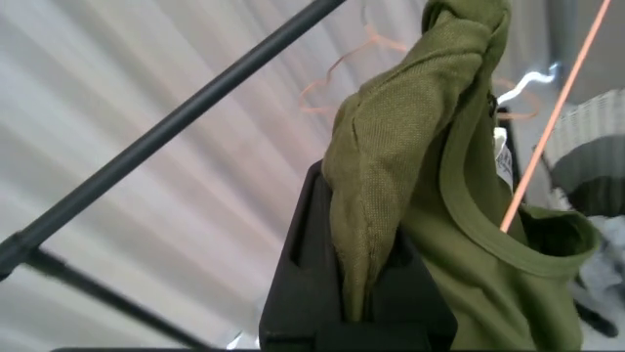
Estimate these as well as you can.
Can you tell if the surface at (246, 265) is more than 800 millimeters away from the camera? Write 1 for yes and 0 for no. 1
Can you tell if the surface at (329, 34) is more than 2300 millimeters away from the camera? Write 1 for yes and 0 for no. 0
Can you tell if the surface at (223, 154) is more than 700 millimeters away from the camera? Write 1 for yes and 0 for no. 1
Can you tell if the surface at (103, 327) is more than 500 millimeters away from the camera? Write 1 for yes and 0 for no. 1
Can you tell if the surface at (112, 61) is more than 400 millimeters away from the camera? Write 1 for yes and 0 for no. 1
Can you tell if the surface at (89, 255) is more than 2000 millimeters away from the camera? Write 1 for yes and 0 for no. 0
